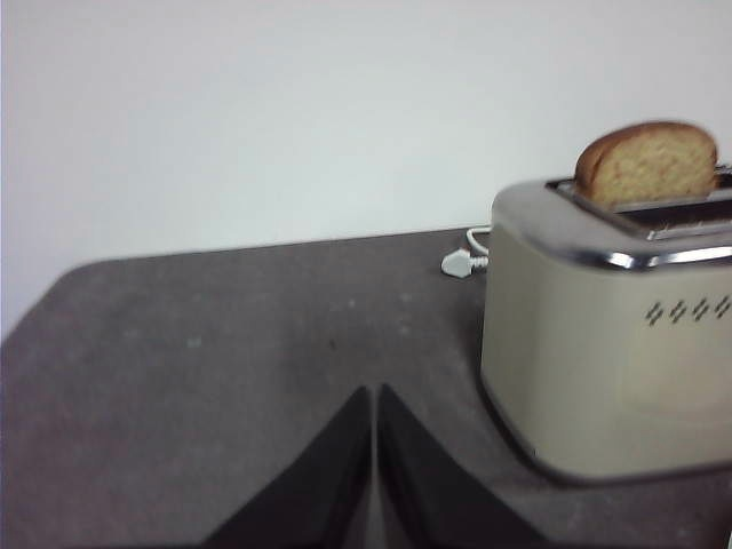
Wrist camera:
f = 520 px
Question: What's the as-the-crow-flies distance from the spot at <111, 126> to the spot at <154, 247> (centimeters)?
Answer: about 17.3 cm

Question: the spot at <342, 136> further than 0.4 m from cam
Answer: yes

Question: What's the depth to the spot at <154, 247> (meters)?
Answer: about 0.750 m

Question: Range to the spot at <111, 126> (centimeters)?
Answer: about 66.8 cm

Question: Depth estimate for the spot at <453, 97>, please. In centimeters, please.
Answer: about 72.6 cm

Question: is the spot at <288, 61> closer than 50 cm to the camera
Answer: no

